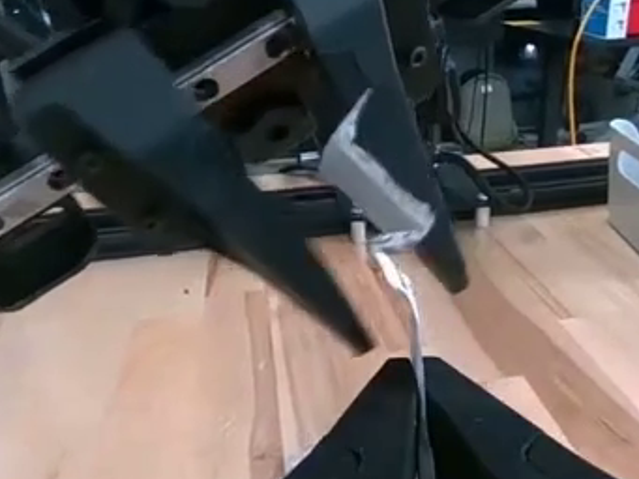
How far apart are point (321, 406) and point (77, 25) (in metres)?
0.22

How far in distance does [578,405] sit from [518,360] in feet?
0.15

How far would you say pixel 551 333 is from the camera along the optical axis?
353 millimetres

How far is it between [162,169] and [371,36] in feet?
0.17

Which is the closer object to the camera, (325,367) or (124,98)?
(124,98)

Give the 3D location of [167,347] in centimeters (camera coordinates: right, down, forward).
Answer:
(-9.2, 6.6, 37.5)

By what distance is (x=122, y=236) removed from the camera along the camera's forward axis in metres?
0.50

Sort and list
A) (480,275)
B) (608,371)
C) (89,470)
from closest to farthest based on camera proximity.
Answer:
(89,470) → (608,371) → (480,275)

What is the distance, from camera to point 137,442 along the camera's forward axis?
0.977 feet

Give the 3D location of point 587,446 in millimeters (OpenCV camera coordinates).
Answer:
(124, 96, 267)

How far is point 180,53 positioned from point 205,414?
21.3 centimetres

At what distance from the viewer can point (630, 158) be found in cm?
44.1

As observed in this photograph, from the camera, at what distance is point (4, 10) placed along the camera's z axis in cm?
43.3

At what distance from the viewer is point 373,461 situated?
65 millimetres

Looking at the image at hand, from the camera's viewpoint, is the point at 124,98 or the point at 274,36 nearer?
the point at 124,98

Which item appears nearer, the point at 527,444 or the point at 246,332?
the point at 527,444

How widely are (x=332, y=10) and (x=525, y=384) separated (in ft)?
0.81

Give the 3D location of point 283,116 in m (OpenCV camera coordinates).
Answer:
(-0.009, -0.033, 0.168)

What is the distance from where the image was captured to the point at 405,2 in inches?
5.71

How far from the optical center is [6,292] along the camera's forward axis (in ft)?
0.56

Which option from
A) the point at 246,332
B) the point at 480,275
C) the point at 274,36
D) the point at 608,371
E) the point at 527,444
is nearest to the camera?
the point at 527,444

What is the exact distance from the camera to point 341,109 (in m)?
0.13

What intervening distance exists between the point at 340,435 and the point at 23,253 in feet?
0.43
